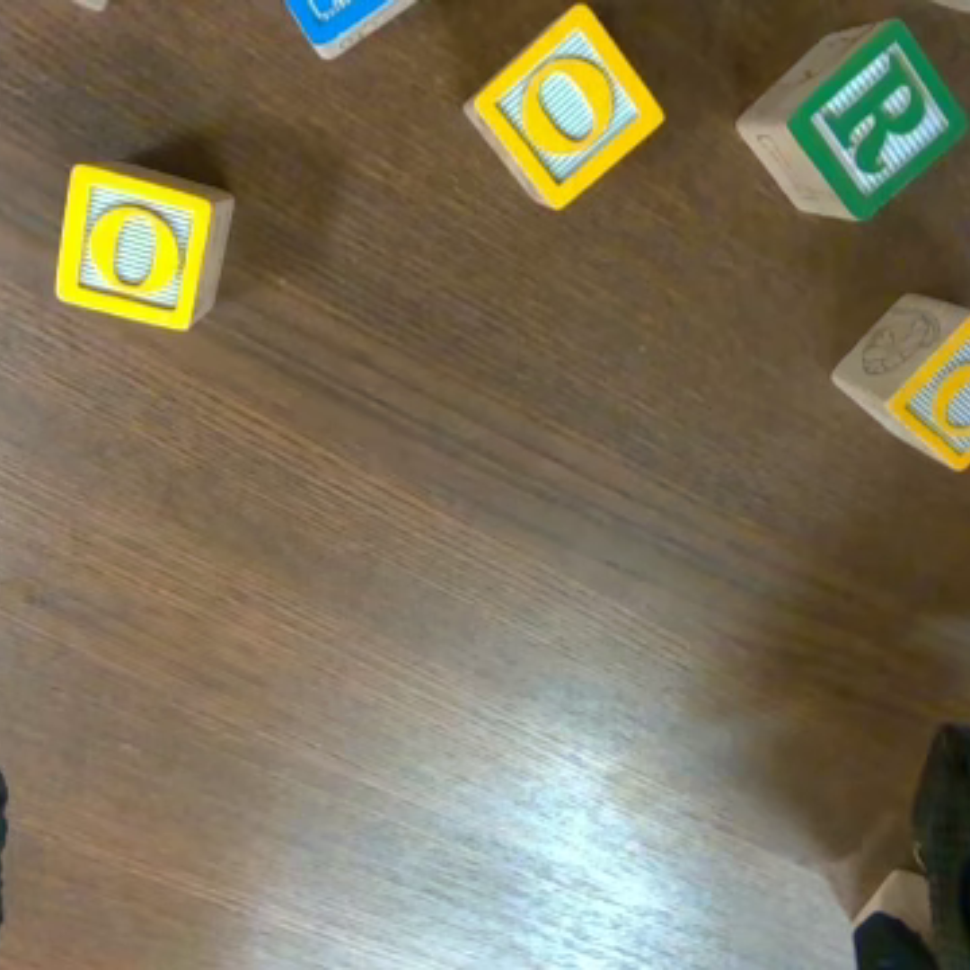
Query: Drawing a vertical divider line midway between the cube at x=146, y=219 and the block at x=567, y=111, which side of it is the block at x=567, y=111 on, right or left?
Result: right
Query: Suppose the cube at x=146, y=219 gets flicked horizontally so it leaves the picture as soon as possible. Does it go right or left?
Result: left
